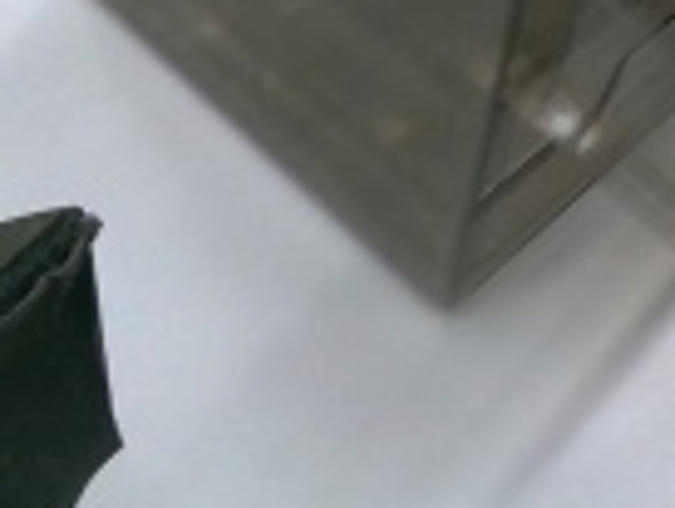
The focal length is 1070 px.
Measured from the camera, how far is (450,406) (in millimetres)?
221

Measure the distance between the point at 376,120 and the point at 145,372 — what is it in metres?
0.069

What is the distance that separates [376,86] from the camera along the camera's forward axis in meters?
0.194

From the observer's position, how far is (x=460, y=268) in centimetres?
21.5

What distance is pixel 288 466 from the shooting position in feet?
0.704

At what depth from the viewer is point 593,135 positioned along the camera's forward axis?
6.61 inches

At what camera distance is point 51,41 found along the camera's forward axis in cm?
26.3

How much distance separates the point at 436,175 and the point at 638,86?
0.052 metres

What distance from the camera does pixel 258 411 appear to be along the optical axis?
0.720 ft

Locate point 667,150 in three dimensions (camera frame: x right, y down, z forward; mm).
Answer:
(50, -16, 156)

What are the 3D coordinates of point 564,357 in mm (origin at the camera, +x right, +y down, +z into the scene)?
(49, 22, 227)

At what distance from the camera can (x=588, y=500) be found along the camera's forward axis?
0.212 metres

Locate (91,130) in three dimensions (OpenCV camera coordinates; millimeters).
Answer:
(-54, -28, 251)

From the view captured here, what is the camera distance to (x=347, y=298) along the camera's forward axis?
23.3 centimetres

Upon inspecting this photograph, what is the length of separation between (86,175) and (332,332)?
0.066 metres
